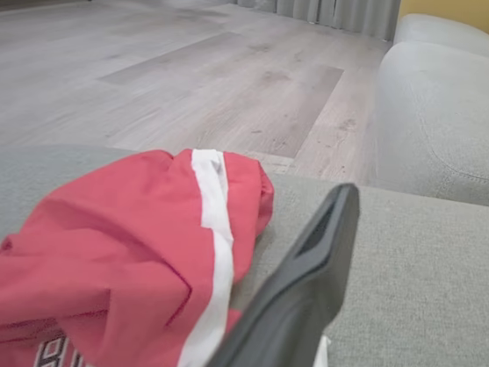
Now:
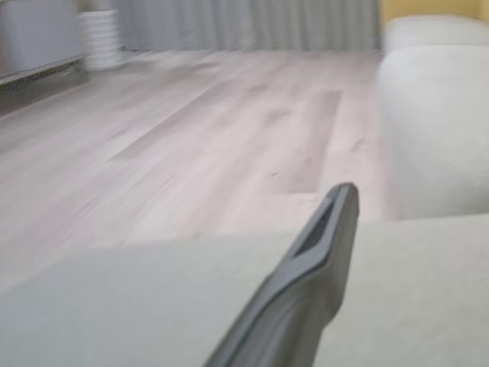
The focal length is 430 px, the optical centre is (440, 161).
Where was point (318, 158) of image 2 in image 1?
[304, 127]
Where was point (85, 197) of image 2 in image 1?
[62, 108]
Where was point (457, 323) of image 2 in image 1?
[401, 279]
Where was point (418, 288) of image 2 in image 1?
[372, 243]
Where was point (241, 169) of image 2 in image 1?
[226, 120]
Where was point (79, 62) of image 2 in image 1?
out of view
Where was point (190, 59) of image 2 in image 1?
[200, 4]
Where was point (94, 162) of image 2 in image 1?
[79, 78]
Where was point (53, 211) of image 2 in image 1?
[27, 114]
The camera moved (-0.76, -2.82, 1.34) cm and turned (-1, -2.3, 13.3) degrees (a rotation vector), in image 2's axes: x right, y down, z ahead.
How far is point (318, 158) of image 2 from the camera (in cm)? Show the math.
Same point in image 1: (304, 127)
Lens distortion: small
With the camera's turn undone = (304, 127) rotated by (1, 2.3, -13.3) degrees = (318, 150)
Parallax in y = 150 − 158 = -8 px, too small to triangulate
Depth by eye ≈ 147.8 cm
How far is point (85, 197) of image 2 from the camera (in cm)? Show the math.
Same point in image 1: (62, 108)
Lens distortion: too large to triangulate
Depth by eye ≈ 119.7 cm
